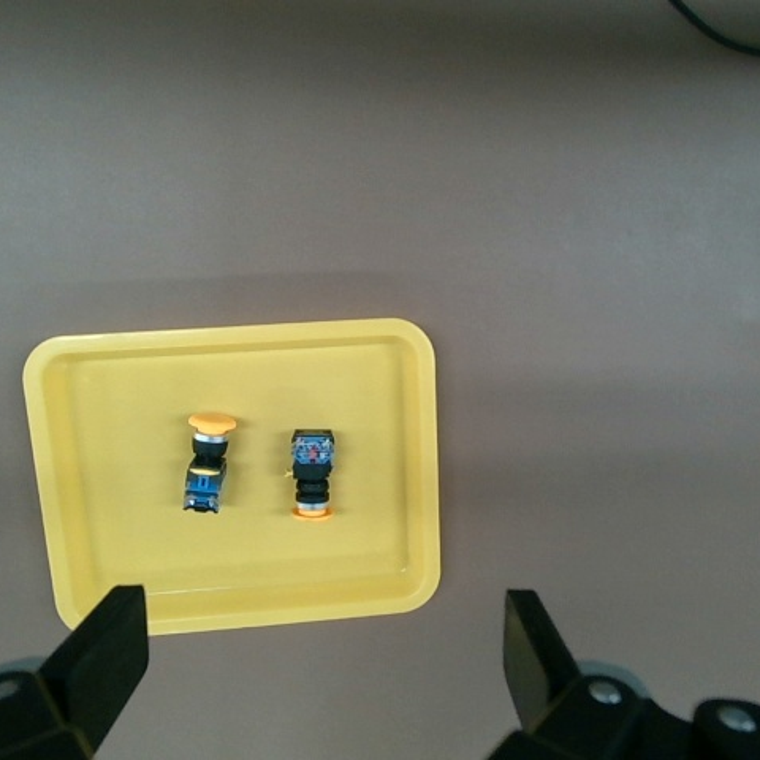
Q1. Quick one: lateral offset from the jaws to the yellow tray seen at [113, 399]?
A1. 0.209 m to the left

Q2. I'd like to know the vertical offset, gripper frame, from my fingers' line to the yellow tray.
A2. 0.003 m up

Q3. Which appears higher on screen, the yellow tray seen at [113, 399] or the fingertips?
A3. the yellow tray seen at [113, 399]

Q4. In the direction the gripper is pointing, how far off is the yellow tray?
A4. 0.367 m

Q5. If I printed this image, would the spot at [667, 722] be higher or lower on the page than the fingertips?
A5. lower

